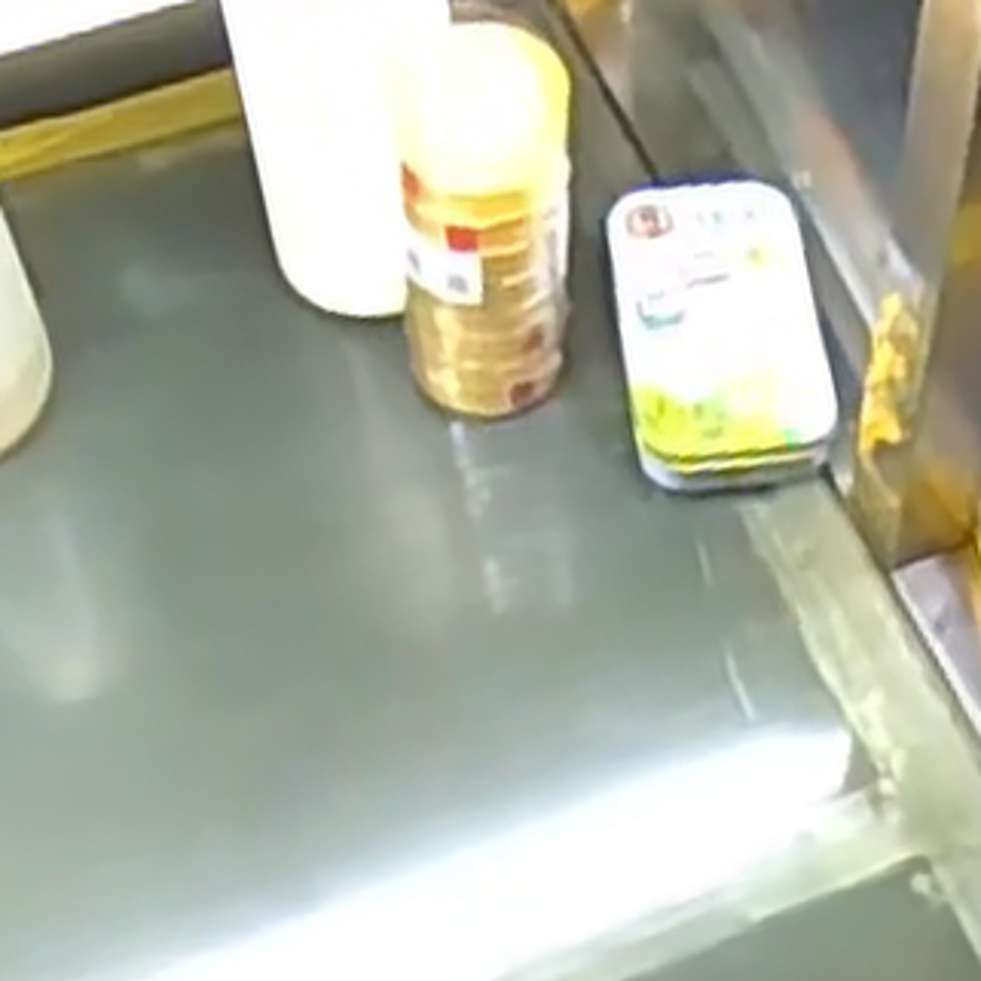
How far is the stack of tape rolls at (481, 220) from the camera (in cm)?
65.2
